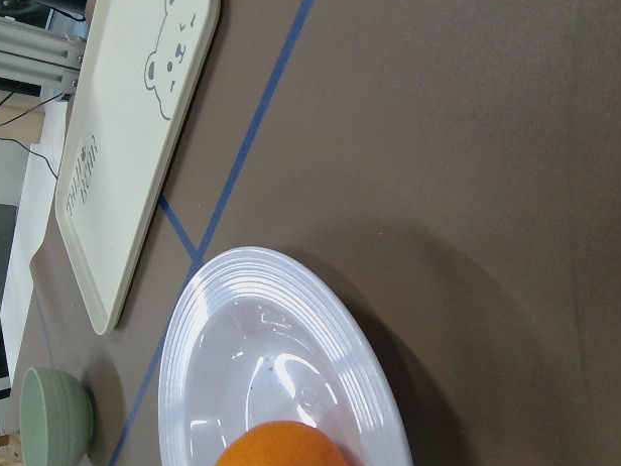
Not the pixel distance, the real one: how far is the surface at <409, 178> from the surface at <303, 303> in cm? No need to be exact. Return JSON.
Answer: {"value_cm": 8}
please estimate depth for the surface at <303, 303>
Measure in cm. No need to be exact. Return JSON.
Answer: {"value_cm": 22}
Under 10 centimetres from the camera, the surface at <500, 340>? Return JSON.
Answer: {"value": false}
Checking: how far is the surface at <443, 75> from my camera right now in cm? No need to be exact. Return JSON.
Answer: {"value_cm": 21}
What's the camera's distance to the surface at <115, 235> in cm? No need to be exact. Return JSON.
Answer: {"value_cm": 50}
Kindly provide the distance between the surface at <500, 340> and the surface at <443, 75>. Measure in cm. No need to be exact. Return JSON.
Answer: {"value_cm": 12}
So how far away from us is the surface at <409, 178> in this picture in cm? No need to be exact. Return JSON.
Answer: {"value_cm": 22}
